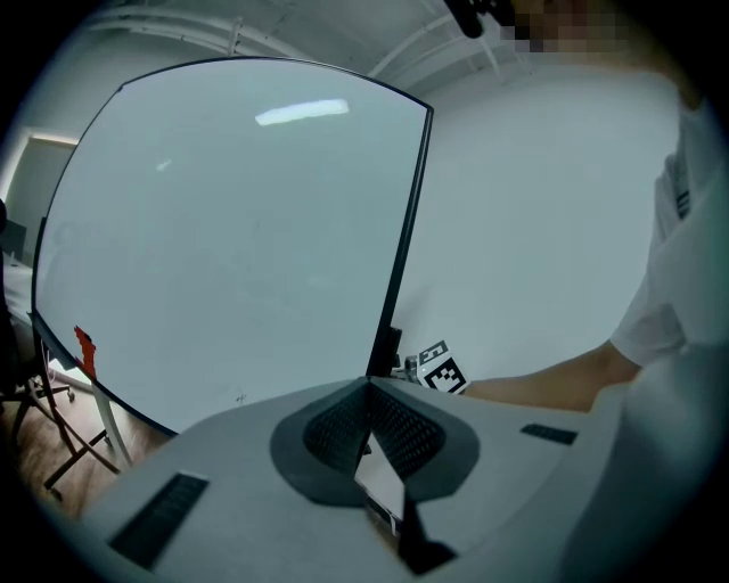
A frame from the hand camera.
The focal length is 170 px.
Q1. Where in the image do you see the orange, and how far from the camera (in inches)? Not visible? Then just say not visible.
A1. not visible

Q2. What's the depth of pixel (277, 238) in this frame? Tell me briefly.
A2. The camera sees pixel (277, 238) at a depth of 11.5 inches.

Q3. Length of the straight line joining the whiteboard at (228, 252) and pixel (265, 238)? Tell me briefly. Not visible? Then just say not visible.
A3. distance from the whiteboard at (228, 252) to pixel (265, 238) is roughly 3.1 inches

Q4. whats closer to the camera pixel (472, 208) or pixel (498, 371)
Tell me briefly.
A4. Of pixel (472, 208) and pixel (498, 371), the camera is closer to pixel (498, 371).

